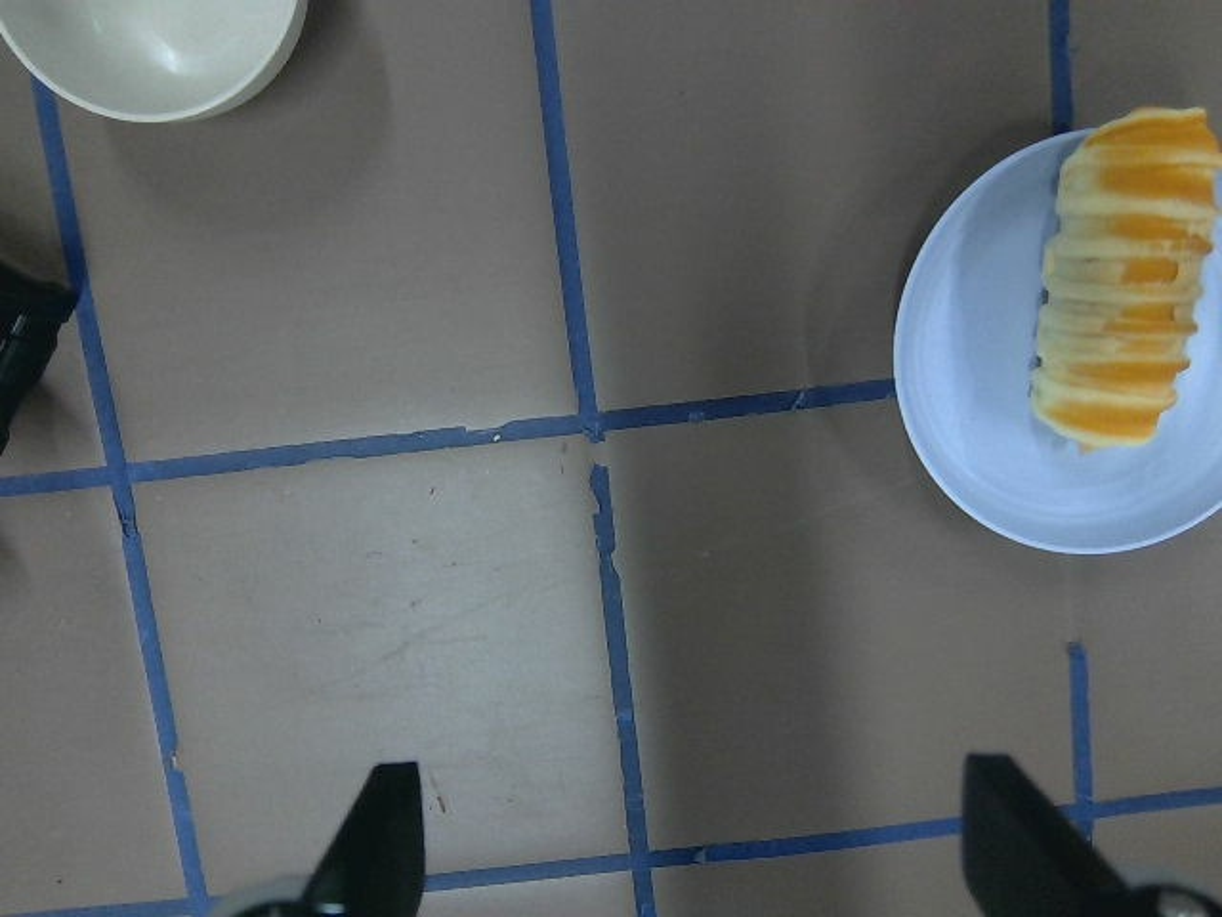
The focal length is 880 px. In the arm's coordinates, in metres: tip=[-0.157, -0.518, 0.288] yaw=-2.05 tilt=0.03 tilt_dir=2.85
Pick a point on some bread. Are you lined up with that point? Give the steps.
Bread: at (1131, 247)
Spot straight below the gripper: (636, 493)
Offset right in the image ~ 0.214 m
Offset up in the image ~ 0.117 m
Image right, in the arm's axes = (cos(yaw), sin(yaw)) = (cos(-2.05), sin(-2.05)) = (-0.461, -0.887)
Image up, in the arm's axes = (-sin(yaw), cos(yaw)) = (0.887, -0.461)
Move = offset right * image right + offset up * image up = 0.214 * (-0.461, -0.887) + 0.117 * (0.887, -0.461) = (0.005, -0.244) m
New position = tip + move = (-0.157, -0.518) + (0.005, -0.244) = (-0.152, -0.762) m
Length of the move = sqrt(0.005**2 + (-0.244)**2) = 0.244 m
Lined up (within 0.02 m)? 0.244 >= 0.02, so no
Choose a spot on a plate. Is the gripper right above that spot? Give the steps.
Plate: at (1016, 476)
Spot straight below the gripper: (636, 493)
Offset right in the image ~ 0.194 m
Offset up in the image ~ 0.008 m
Image right, in the arm's axes = (cos(yaw), sin(yaw)) = (cos(-2.05), sin(-2.05)) = (-0.461, -0.887)
Image up, in the arm's axes = (-sin(yaw), cos(yaw)) = (0.887, -0.461)
Move = offset right * image right + offset up * image up = 0.194 * (-0.461, -0.887) + 0.008 * (0.887, -0.461) = (-0.082, -0.176) m
New position = tip + move = (-0.157, -0.518) + (-0.082, -0.176) = (-0.239, -0.694) m
Length of the move = sqrt((-0.082)**2 + (-0.176)**2) = 0.194 m
Lined up (within 0.02 m)? 0.194 >= 0.02, so no
